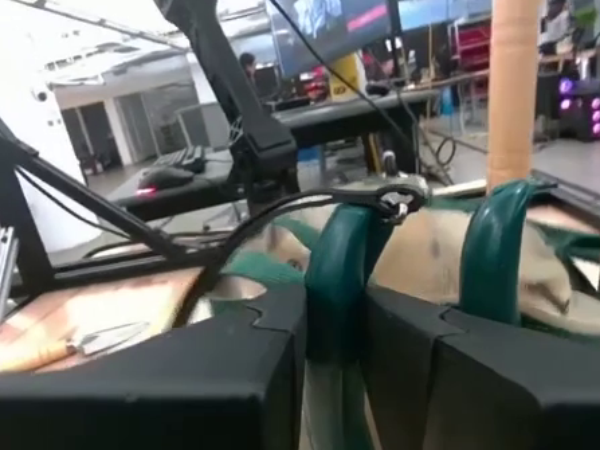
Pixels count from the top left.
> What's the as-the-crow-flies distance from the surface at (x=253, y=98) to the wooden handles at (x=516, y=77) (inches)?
17.4 inches
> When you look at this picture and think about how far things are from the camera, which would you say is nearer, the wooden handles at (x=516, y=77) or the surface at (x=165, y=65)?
The wooden handles at (x=516, y=77)
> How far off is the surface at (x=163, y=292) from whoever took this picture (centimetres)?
55.4 centimetres
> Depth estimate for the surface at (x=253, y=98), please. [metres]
0.574 metres
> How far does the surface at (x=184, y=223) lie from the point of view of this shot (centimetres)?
89.7 centimetres
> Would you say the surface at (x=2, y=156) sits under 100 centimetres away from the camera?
Yes
